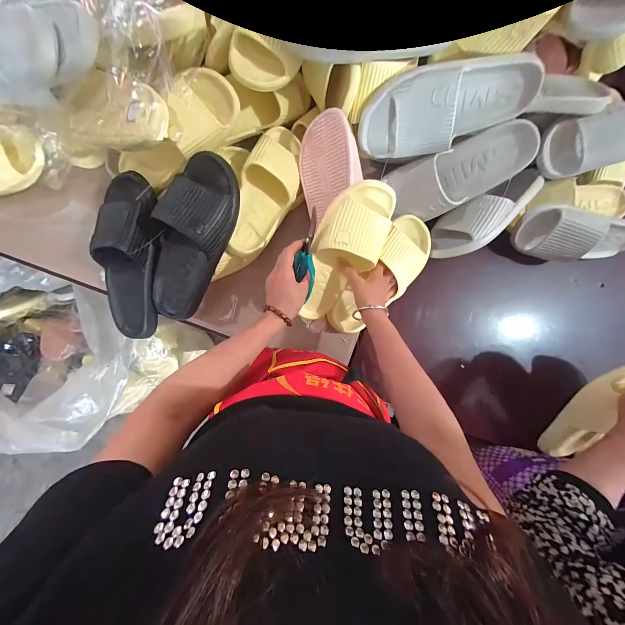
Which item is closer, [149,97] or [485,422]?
[149,97]

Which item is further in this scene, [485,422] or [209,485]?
[485,422]

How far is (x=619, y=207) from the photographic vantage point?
1.794 feet

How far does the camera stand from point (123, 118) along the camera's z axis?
0.380m

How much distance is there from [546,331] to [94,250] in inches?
36.53

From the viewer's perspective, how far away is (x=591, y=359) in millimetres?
592

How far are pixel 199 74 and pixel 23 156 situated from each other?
36.5 cm

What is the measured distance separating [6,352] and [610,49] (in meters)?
1.657

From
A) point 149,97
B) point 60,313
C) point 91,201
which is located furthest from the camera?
point 60,313

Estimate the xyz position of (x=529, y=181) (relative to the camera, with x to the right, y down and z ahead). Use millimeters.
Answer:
(418, -253, 516)

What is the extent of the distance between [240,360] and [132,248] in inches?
10.61

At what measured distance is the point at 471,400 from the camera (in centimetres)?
57.1

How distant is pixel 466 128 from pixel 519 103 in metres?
0.080

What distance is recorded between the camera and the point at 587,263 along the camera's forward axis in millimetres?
580

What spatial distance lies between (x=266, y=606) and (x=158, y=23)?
575 millimetres

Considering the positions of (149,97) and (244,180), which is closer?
(149,97)

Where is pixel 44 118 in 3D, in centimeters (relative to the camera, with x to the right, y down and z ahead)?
(-42.0, -30.4, 42.0)

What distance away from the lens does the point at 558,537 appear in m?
0.319

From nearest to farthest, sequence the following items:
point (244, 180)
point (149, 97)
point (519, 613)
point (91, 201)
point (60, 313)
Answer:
point (519, 613) < point (149, 97) < point (244, 180) < point (91, 201) < point (60, 313)

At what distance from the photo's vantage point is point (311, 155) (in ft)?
1.539

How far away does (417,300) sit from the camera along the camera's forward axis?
550 mm

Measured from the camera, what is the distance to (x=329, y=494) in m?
0.168

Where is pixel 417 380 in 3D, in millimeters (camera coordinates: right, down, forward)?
(139, 89, 353)
